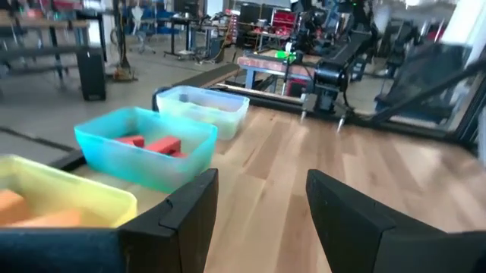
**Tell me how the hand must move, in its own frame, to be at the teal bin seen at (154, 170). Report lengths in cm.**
left by 13.2 centimeters, down by 9.7 centimeters and forward by 19.8 centimeters

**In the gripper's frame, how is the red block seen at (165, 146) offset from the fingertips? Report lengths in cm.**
left by 14.1 centimeters, down by 9.5 centimeters and forward by 27.8 centimeters

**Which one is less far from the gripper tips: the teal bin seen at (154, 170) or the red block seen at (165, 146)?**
the teal bin

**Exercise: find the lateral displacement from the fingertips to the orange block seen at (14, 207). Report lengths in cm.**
left by 25.6 centimeters

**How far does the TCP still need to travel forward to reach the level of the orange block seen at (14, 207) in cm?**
approx. 12.1 centimeters

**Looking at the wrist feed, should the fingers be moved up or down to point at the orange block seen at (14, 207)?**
down

